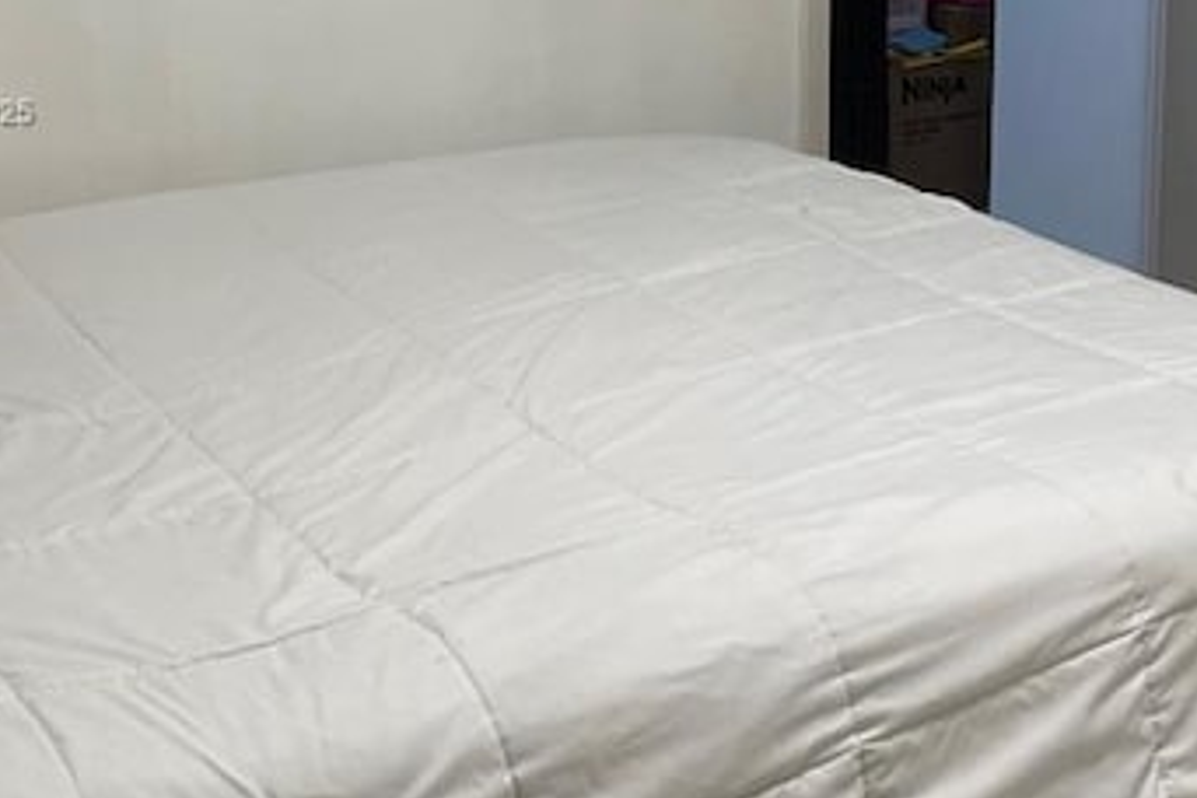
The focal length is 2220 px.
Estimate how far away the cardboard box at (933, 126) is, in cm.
491.8
